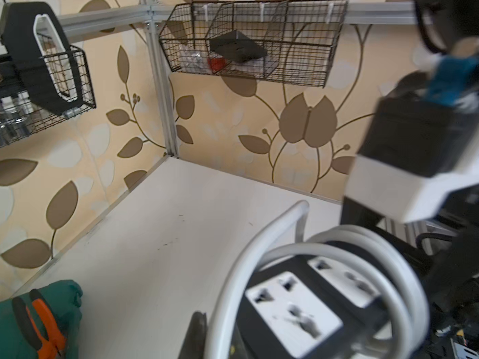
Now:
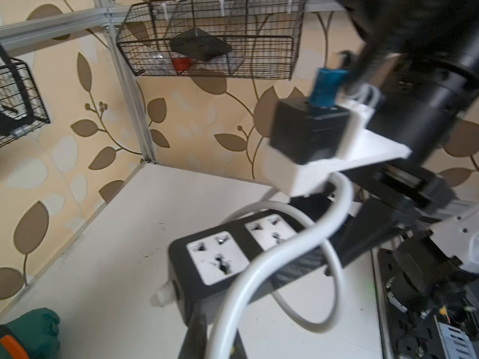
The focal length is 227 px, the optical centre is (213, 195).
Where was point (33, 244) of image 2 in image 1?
[62, 220]
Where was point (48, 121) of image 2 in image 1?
[94, 106]
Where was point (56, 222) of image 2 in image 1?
[83, 203]
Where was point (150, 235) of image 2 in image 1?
[170, 225]
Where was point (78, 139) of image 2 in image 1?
[111, 127]
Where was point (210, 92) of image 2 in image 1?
[239, 93]
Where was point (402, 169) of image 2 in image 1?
moved
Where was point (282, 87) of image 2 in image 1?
[312, 95]
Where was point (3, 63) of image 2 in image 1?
[64, 49]
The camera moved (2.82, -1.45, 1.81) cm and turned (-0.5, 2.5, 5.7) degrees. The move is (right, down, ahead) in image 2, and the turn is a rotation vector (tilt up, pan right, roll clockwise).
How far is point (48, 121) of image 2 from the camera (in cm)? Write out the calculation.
In image 1: (94, 106)
Lens distortion: small, but non-square pixels can throw off triangulation
Depth by eye ~ 36.5 cm
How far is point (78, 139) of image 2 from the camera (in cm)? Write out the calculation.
In image 1: (111, 127)
Lens distortion: small
Corrected for the turn = (111, 127) rotated by (0.5, -2.5, -5.7) degrees = (92, 135)
Parallax in x = 92 - 78 = 14 px
Pixels from centre = 92 - 213 = -121 px
Depth = (focal length * move right - pixels from centre * move ahead) / parallax = (227 * 2.82 - (-121) * 1.81) / 14 = (640.14 - (-219.01)) / 14 = 859.15 / 14 = 61.4 cm
